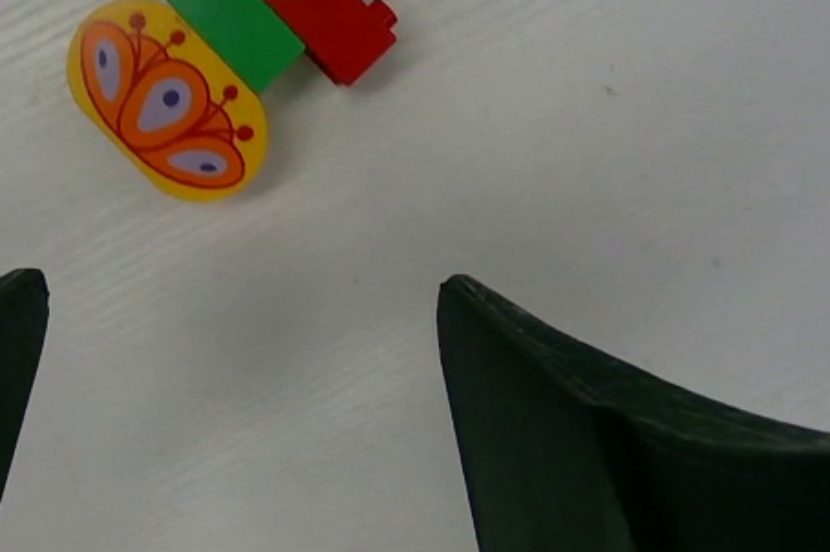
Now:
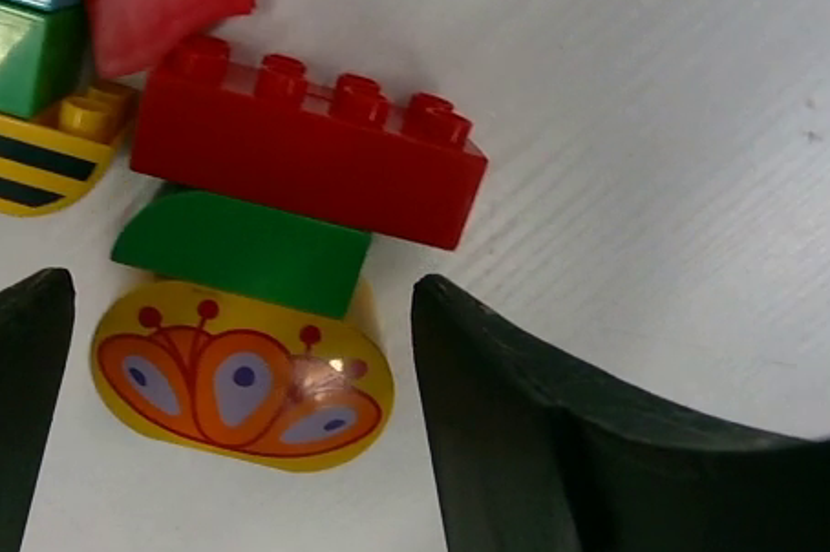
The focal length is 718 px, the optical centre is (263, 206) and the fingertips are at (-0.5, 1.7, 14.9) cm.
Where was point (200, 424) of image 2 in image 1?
[120, 117]
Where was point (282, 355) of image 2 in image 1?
[204, 97]
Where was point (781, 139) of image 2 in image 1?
[588, 85]
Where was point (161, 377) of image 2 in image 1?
[117, 68]
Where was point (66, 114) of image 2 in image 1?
out of view
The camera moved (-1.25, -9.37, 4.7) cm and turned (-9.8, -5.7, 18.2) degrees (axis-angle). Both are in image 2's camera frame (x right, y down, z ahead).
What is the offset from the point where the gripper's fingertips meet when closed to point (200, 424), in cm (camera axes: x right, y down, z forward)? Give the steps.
Match in image 1: (120, 117)
Lens distortion: small
With the camera's turn undone = (120, 117) rotated by (9.8, 5.7, -18.2) degrees = (148, 32)
Parallax in y = 32 − 424 = -392 px
Pixels from centre = 32 − 206 = -174 px
Depth = (focal length × move down − pixels from centre × move ahead) / parallax = (718 × (-9.37) − (-174) × 4.7) / (-392) = (-6727.66 − (-817.8)) / (-392) = -5909.86 / (-392) = 15.1 cm
Right of the camera = (x − centre x) × depth / focal length = (200 − 263) × 15.1 / 718 = -1.3 cm
Down from the camera = (y − centre y) × depth / focal length = (424 − 206) × 15.1 / 718 = 4.6 cm
From the fingertips = (right, down, depth) − fingertips = (-1.3, 4.6, 15.1) − (-0.5, 1.7, 14.9) = (-0.8, 2.9, 0.2) cm
If I closed now, would that point be between the fingertips? no
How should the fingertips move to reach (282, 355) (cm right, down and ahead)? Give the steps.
Match in image 1: (204, 97)
Lens distortion: small
With the camera's turn undone = (204, 97) rotated by (9.8, 5.7, -18.2) degrees = (222, -17)
Parallax in y = -17 − 355 = -372 px
Pixels from centre = -17 − 206 = -223 px
Depth = (focal length × move down − pixels from centre × move ahead) / parallax = (718 × (-9.37) − (-223) × 4.7) / (-372) = (-6727.66 − (-1048.1)) / (-372) = -5679.56 / (-372) = 15.3 cm
Right of the camera = (x − centre x) × depth / focal length = (282 − 263) × 15.3 / 718 = 0.4 cm
Down from the camera = (y − centre y) × depth / focal length = (355 − 206) × 15.3 / 718 = 3.2 cm
From the fingertips = (right, down, depth) − fingertips = (0.4, 3.2, 15.3) − (-0.5, 1.7, 14.9) = (0.9, 1.5, 0.4) cm
If I closed now, would that point be between the fingertips? maybe
